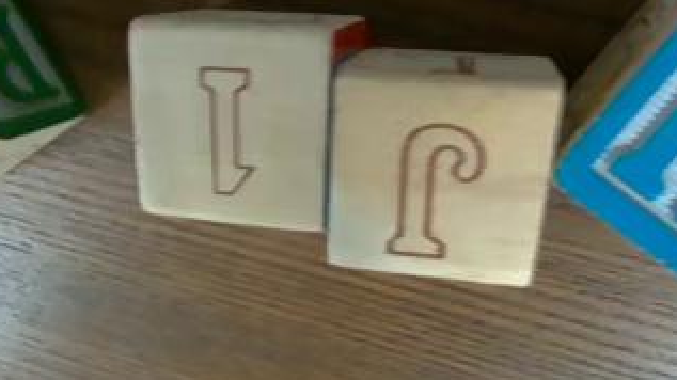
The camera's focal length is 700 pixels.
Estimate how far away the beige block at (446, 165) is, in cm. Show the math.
Actual size ~ 3.0 cm
Endpoints: (333, 159), (550, 172)
Size in pixels = sqrt((550 - 333)**2 + (172 - 159)**2) = 217 px
Depth = focal length * actual size / size in pixels = 700 * 3.0 / 217 = 9.7 cm
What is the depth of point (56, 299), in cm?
15.9
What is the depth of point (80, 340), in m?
0.162
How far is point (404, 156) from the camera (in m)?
0.097
